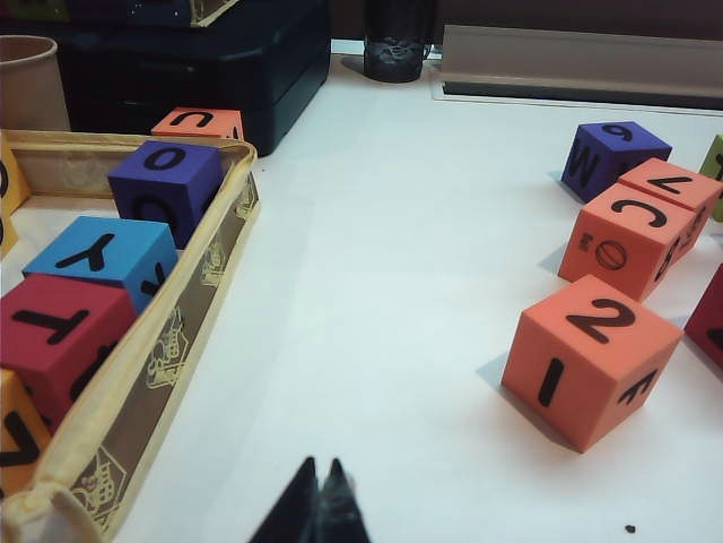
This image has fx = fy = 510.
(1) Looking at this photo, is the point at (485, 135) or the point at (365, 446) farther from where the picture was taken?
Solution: The point at (485, 135)
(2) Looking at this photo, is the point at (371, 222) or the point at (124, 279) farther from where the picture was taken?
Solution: The point at (371, 222)
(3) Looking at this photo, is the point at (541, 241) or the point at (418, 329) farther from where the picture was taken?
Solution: The point at (541, 241)
